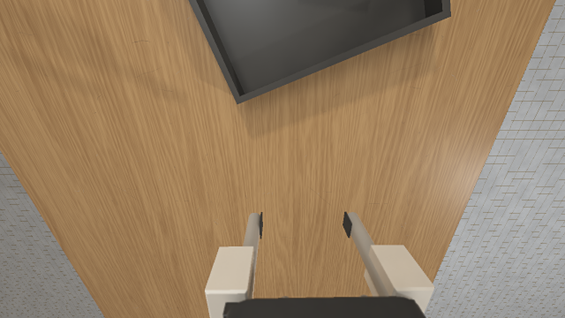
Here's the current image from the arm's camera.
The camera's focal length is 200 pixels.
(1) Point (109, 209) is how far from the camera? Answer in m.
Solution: 0.290 m
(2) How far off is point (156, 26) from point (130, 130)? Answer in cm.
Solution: 11.9 cm
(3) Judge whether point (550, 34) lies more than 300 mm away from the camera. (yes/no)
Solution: yes
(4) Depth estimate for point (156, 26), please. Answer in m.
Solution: 0.194 m
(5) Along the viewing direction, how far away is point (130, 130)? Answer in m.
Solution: 0.239 m
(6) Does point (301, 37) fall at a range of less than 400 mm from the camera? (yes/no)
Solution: yes
